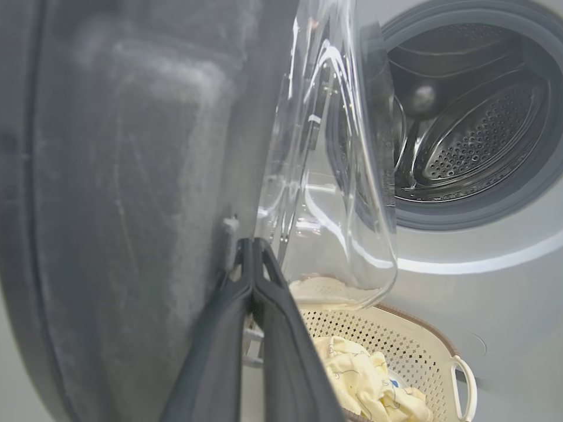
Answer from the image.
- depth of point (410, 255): 21.7 in
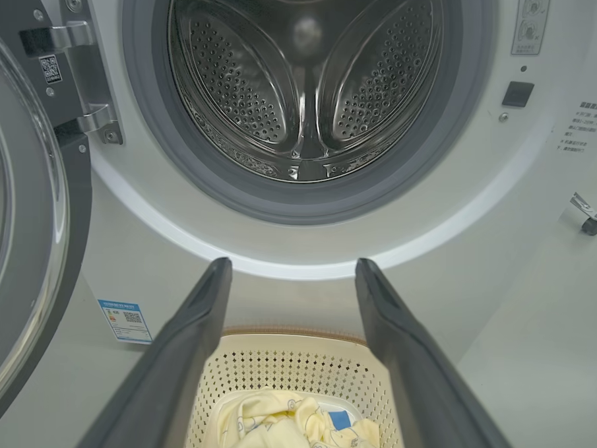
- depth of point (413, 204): 14.6 in
